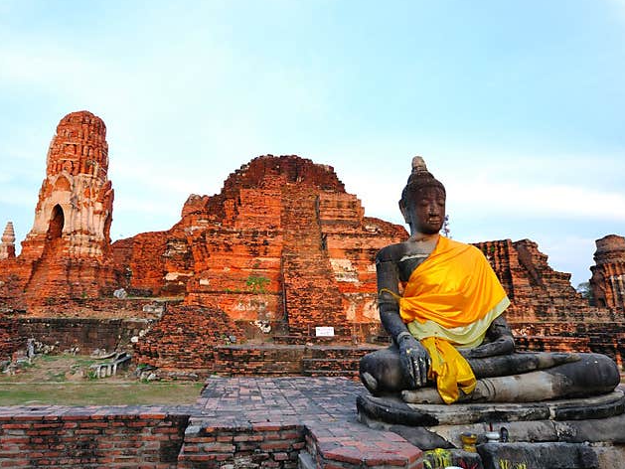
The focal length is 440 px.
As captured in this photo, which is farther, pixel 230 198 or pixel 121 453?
pixel 230 198

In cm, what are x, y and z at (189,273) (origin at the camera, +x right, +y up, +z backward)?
(-618, -197, -2140)

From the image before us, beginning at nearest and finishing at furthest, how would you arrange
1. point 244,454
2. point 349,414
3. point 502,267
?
point 244,454
point 349,414
point 502,267

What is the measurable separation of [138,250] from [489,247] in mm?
19398

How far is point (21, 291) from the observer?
16.9 m

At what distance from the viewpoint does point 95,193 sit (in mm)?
19433

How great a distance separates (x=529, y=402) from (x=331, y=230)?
11.6 meters

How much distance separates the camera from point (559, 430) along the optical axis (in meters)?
3.56

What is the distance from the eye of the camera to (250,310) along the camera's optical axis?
11.9m

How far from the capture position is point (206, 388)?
19.8 feet

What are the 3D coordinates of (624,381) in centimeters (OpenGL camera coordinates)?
(617, -294, -926)

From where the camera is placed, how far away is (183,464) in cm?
326

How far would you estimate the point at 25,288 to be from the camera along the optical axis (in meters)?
17.1

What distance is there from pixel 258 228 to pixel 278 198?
6.87 ft

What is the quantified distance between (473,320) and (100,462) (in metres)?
3.69

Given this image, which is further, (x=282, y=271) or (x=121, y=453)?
(x=282, y=271)

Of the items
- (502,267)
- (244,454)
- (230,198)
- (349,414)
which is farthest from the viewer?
(230,198)

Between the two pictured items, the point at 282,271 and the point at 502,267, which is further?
the point at 502,267

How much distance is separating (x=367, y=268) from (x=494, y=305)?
9.64m

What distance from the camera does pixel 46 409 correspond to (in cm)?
421

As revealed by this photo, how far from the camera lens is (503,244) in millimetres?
18185

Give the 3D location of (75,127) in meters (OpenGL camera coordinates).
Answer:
(-11.14, 4.99, -19.90)

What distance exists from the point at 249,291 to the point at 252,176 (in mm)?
11906
